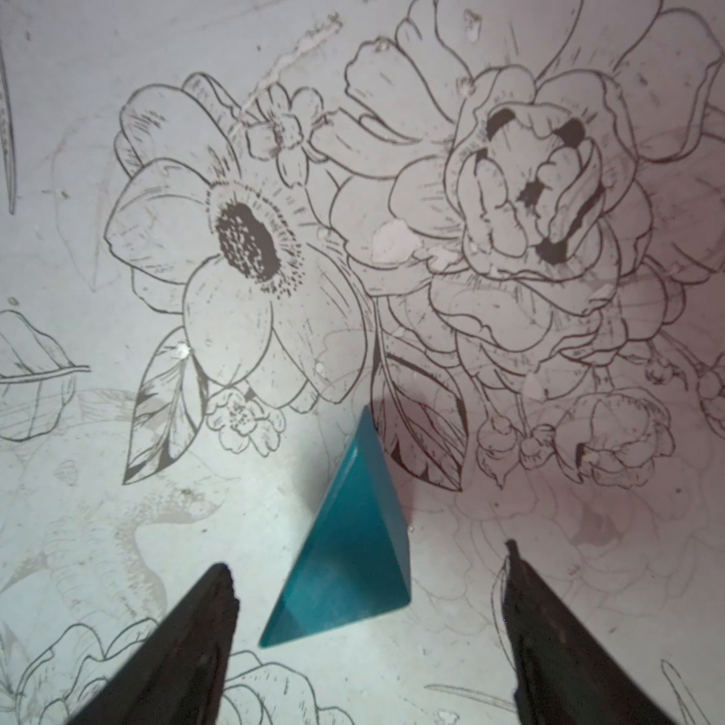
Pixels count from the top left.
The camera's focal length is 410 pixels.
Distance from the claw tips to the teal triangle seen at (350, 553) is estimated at 0.3in.
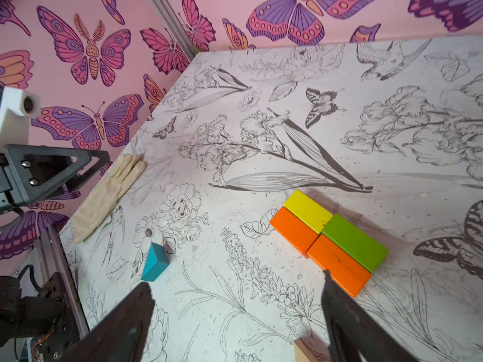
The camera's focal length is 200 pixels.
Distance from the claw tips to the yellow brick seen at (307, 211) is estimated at 7.7in.
